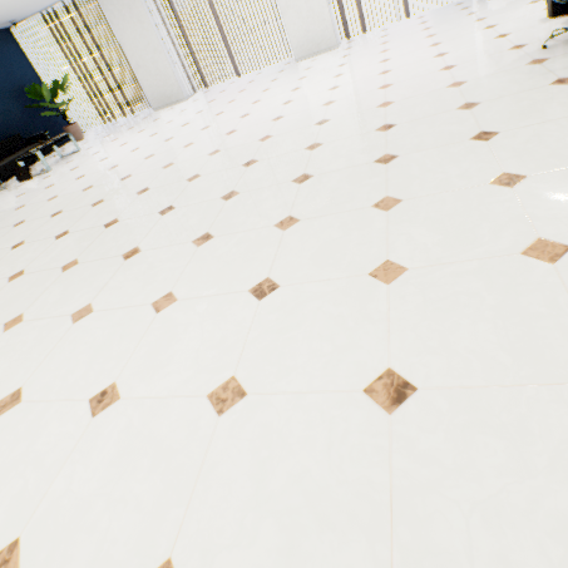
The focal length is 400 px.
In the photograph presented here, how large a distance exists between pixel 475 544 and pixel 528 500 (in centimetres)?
20

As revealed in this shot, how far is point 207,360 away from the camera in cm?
216

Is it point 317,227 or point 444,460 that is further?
point 317,227

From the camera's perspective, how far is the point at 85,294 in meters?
3.25

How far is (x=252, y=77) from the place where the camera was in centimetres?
921

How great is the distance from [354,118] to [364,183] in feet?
5.54

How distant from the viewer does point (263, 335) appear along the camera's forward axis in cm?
216

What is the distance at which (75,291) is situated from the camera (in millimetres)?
3351

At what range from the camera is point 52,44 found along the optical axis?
200 ft

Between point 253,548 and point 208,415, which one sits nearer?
point 253,548

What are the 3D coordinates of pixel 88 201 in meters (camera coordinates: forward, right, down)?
(5.43, -2.70, -1.16)

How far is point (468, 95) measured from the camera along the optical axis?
3.77m

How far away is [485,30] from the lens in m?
5.42

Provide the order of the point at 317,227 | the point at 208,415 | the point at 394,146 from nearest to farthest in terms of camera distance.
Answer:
the point at 208,415
the point at 317,227
the point at 394,146

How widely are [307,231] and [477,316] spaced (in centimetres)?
135

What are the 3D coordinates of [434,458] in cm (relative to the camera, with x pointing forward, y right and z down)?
(142, 51, 58)

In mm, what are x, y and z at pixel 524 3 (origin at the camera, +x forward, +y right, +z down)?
(5918, 3763, -4395)

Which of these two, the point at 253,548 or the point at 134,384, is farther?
the point at 134,384

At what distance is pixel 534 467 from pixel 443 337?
58cm

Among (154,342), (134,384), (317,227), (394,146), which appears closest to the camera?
(134,384)

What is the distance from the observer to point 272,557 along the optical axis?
53.7 inches

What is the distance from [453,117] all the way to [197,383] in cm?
315

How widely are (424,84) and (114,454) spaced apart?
4.69 m
